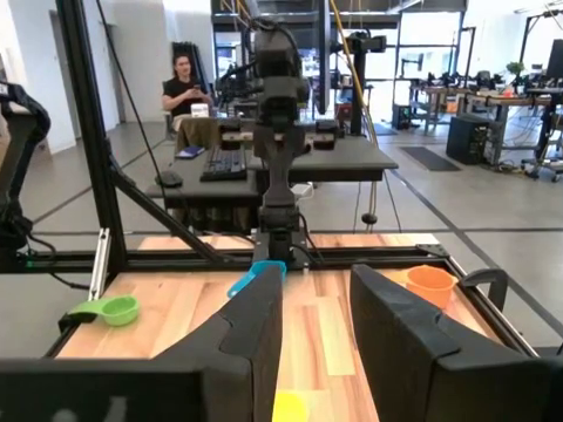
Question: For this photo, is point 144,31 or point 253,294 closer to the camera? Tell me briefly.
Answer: Looking at point 144,31 and point 253,294, what sits nearer the lens is point 253,294.

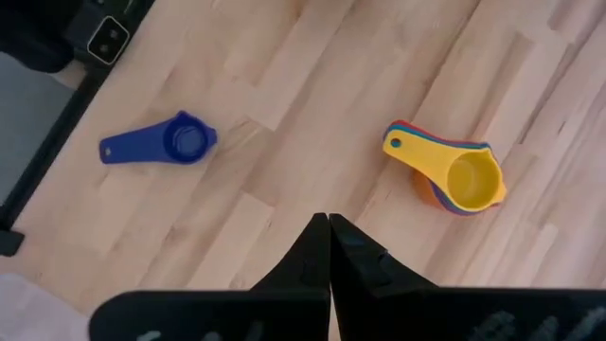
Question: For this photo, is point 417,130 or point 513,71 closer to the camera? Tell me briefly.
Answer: Looking at point 417,130 and point 513,71, what sits nearer the lens is point 417,130.

